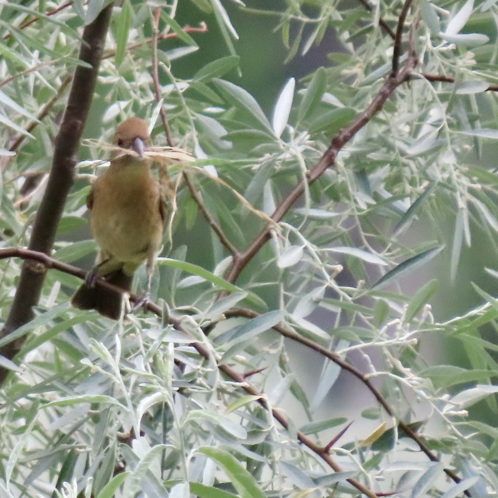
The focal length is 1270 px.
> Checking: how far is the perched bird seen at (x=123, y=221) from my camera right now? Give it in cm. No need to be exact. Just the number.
94
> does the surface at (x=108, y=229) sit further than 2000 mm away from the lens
no
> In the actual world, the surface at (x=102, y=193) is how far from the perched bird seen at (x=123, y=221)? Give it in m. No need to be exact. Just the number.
0.03
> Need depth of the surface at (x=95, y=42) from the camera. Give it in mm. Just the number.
707
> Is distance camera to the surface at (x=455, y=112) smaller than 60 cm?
no
